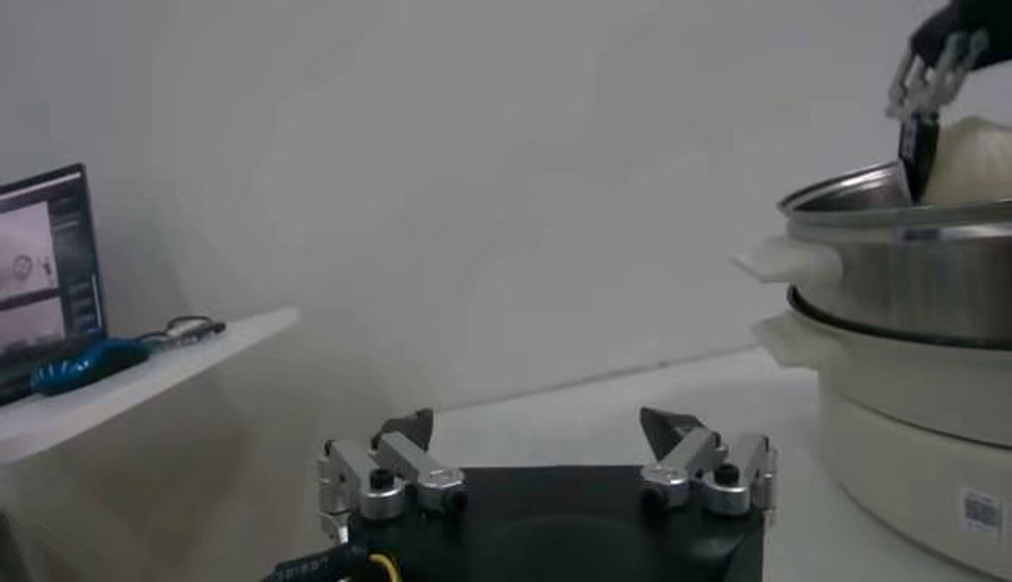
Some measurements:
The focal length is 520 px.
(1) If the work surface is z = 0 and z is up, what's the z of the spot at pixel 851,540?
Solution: 0.0 cm
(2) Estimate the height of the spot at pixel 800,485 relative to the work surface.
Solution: 0.0 cm
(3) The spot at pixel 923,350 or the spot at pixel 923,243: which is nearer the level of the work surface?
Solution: the spot at pixel 923,350
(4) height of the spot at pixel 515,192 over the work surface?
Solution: 27.2 cm
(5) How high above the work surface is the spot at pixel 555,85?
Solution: 38.8 cm
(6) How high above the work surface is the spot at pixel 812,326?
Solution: 14.6 cm
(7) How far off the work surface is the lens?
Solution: 28.0 cm
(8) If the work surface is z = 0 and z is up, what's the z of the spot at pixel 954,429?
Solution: 10.1 cm
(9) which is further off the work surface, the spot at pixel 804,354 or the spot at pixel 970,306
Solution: the spot at pixel 970,306
